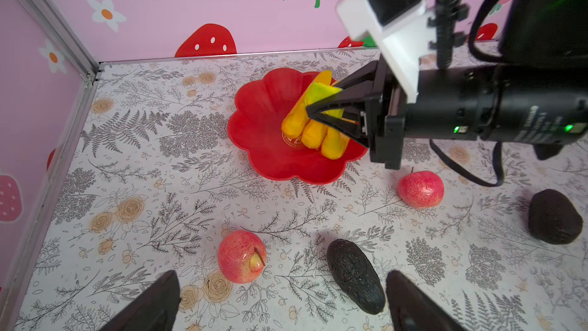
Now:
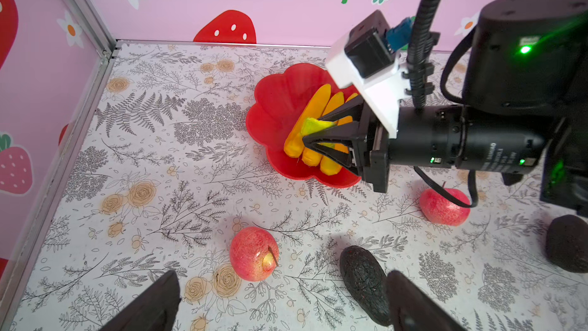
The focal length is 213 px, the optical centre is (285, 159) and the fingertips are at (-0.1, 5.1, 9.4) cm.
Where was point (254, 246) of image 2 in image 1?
[240, 248]
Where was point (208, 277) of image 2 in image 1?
[199, 285]
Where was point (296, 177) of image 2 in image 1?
[281, 179]
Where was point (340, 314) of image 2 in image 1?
[331, 307]
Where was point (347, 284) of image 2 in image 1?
[335, 277]
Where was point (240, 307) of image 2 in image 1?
[232, 311]
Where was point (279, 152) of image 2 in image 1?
[262, 157]
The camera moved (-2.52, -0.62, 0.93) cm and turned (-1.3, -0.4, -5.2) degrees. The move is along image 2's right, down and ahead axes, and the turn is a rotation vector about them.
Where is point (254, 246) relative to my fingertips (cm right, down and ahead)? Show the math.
In image 1: (240, 248)
Lens distortion: small
With the camera's turn undone = (240, 248) rotated by (1.3, 0.4, 5.2) degrees = (234, 238)
Disparity in x = 234 - 254 = -20 px
Pixels from centre = 234 - 285 = -51 px
Depth = (focal length · move right - pixels from centre · move ahead) / disparity = (213 · (-2.52) - (-51) · 0.93) / (-20) = (-536.76 - (-47.43)) / (-20) = -489.33 / (-20) = 24.5 cm
Right of the camera ≈ -3.5 cm
Down from the camera ≈ 9.3 cm
From the fingertips = (right, down, depth) - fingertips = (-3.5, 9.3, 24.5) - (-0.1, 5.1, 9.4) = (-3.4, 4.2, 15.1) cm
Is that point where the fingertips would close? no
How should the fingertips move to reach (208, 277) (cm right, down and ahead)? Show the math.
In image 1: (199, 285)
Lens distortion: small, but non-square pixels can throw off triangulation
Depth by eye ≈ 28.9 cm
Right of the camera ≈ -10.4 cm
Down from the camera ≈ 15.0 cm
From the fingertips = (right, down, depth) - fingertips = (-10.4, 15.0, 28.9) - (-0.1, 5.1, 9.4) = (-10.3, 9.9, 19.5) cm
Is that point where the fingertips would close? no
